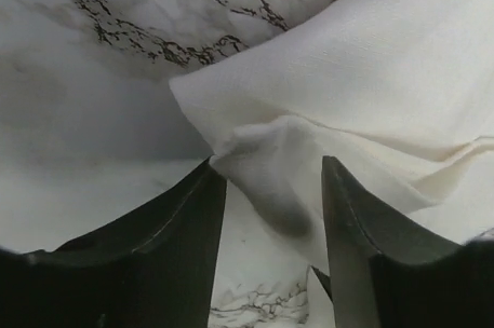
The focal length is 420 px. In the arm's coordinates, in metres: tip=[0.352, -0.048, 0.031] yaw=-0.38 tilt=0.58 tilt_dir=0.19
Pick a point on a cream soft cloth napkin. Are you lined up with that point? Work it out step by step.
Cream soft cloth napkin: pixel (465, 80)
Where the gripper would land: (260, 149)
Error right in the picture ≈ 0.103 m
Error up in the picture ≈ 0.003 m
Picture right, in the arm's axes = (cos(yaw), sin(yaw)) = (cos(-0.38), sin(-0.38)) = (0.929, -0.371)
Picture up, in the arm's axes = (-sin(yaw), cos(yaw)) = (0.371, 0.929)
Move = error right * picture right + error up * picture up = 0.103 * (0.929, -0.371) + 0.003 * (0.371, 0.929) = (0.097, -0.035) m
Target = tip + move = (0.352, -0.048) + (0.097, -0.035) = (0.449, -0.083) m
Length of the move = sqrt(0.097^2 + (-0.035)^2) = 0.103 m
Lined up (within 0.02 m)? 0.103 >= 0.02, so no
